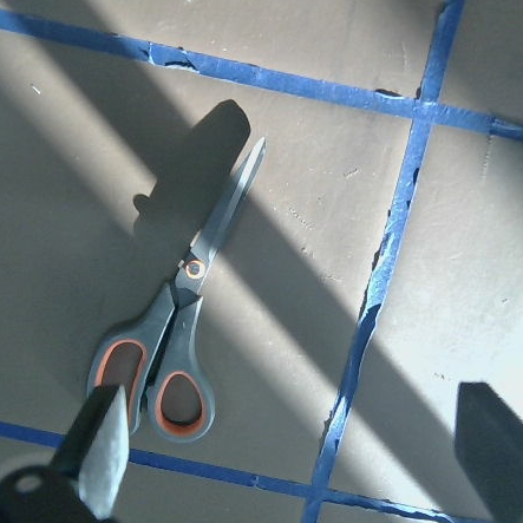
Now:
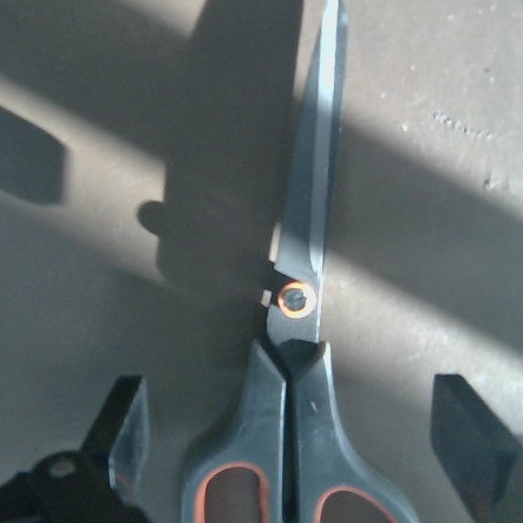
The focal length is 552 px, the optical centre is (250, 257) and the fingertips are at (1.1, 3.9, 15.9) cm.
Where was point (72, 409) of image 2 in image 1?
[58, 281]
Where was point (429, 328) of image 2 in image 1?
[254, 309]
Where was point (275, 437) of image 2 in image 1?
[159, 334]
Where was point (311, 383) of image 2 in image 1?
[186, 312]
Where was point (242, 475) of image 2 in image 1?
[134, 348]
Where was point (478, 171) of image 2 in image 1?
[301, 242]
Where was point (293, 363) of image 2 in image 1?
[181, 300]
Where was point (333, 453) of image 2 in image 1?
[184, 353]
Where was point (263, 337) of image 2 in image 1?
[172, 281]
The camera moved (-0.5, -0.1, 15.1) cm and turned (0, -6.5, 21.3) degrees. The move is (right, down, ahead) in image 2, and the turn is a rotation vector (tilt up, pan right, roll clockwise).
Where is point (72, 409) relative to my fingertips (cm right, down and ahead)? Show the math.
Same point in image 1: (58, 281)
Lens distortion: small
Corrected for the turn = (58, 281) rotated by (0, 6.5, -21.3) degrees = (145, 335)
Shift in y = 335 - 409 = -74 px
Pixels from centre = 335 - 257 = 78 px
Depth = (focal length * move down - pixels from centre * move ahead) / shift = (552 * (-0.1) - 78 * 15.1) / (-74) = (-55.2 - 1177.8) / (-74) = -1233 / (-74) = 16.7 cm
Right of the camera = (x - centre x) * depth / focal length = (72 - 250) * 16.7 / 552 = -5.4 cm
Down from the camera = (y - centre y) * depth / focal length = (409 - 257) * 16.7 / 552 = 4.6 cm
From the fingertips = (right, down, depth) - fingertips = (-5.4, 4.6, 16.7) - (1.1, 3.9, 15.9) = (-6.5, 0.7, 0.8) cm
Between the fingers? no
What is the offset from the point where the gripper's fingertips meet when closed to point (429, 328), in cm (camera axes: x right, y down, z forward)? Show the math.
Same point in image 1: (254, 309)
Lens distortion: small
Corrected for the turn = (254, 309) rotated by (0, 6.5, -21.3) degrees = (334, 293)
Shift in x = 334 - 429 = -95 px
Pixels from centre = 334 - 250 = 84 px
Depth = (focal length * move right - pixels from centre * move ahead) / shift = (552 * (-0.5) - 84 * 15.1) / (-95) = (-276 - 1268.4) / (-95) = -1544.4 / (-95) = 16.3 cm
Right of the camera = (x - centre x) * depth / focal length = (429 - 250) * 16.3 / 552 = 5.3 cm
Down from the camera = (y - centre y) * depth / focal length = (328 - 257) * 16.3 / 552 = 2.1 cm
From the fingertips = (right, down, depth) - fingertips = (5.3, 2.1, 16.3) - (1.1, 3.9, 15.9) = (4.2, -1.8, 0.4) cm
Between the fingers? maybe
